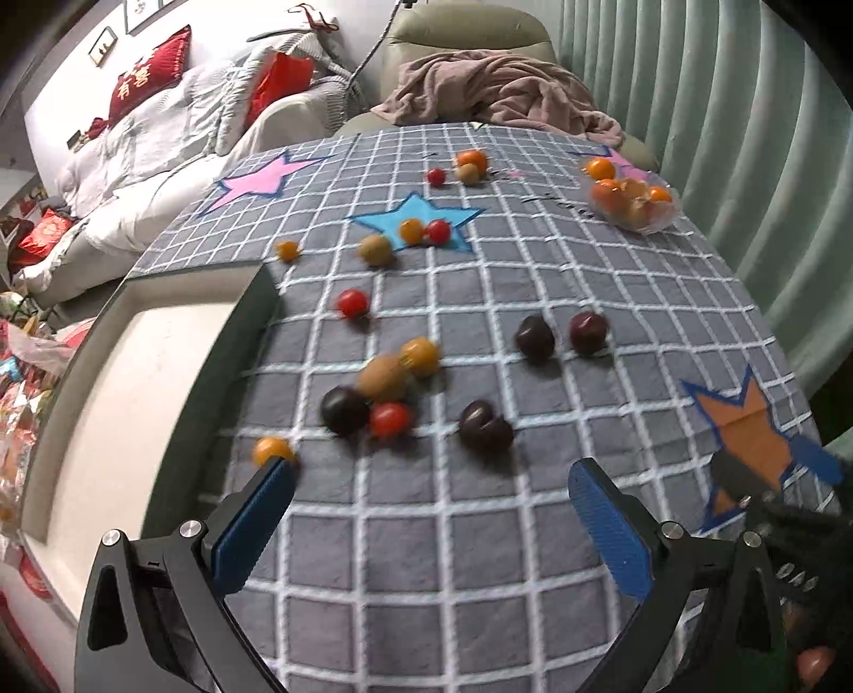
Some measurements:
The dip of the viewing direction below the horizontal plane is 52°.
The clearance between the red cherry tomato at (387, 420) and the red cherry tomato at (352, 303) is 7.1 cm.
